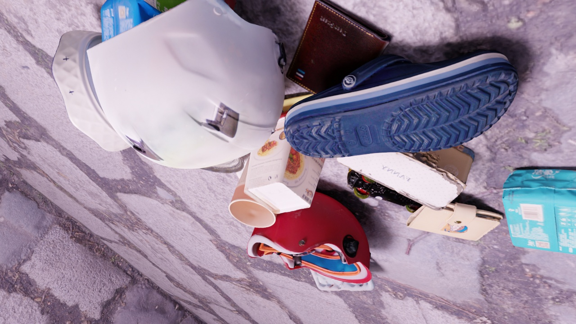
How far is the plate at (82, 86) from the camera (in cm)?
68.4
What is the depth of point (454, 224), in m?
0.613
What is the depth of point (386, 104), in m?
0.425
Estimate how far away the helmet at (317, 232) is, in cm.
79.0
